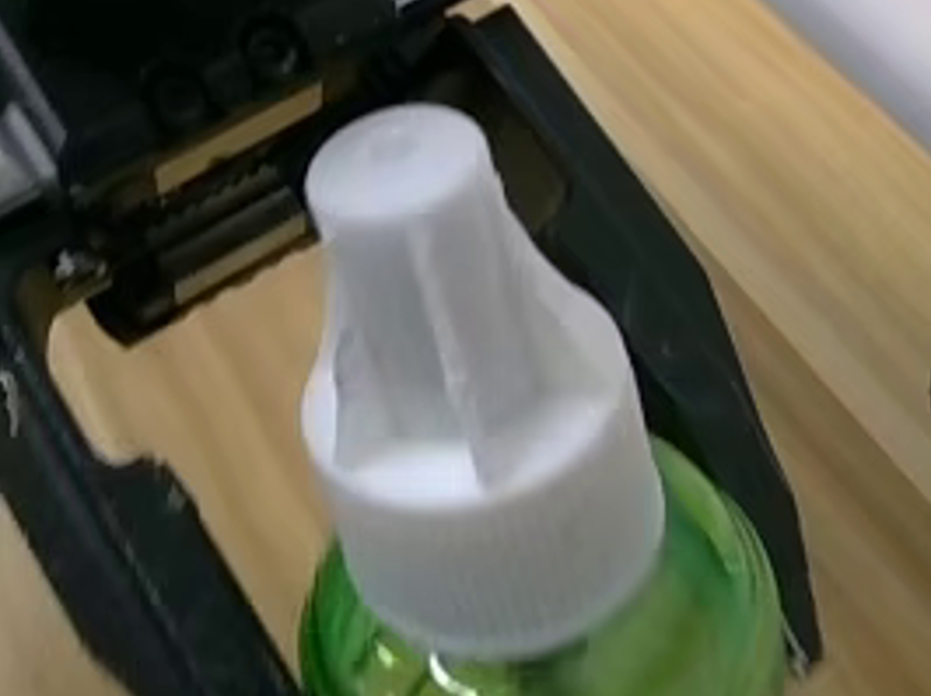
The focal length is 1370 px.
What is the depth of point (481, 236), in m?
0.10
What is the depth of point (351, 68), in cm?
14.0
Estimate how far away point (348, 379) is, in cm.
11.4
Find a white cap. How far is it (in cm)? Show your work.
Pixel: (477, 435)
Edge pixels: (376, 118), (548, 647)
Size in pixels = √((548 − 376)² + (647 − 118)²) = 556 px
Physical size ≈ 4.8 cm
Distance = focal length × physical size / size in pixels = 1370 × 4.8 / 556 = 11.8 cm
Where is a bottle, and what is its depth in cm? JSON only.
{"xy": [540, 620], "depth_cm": 11.8}
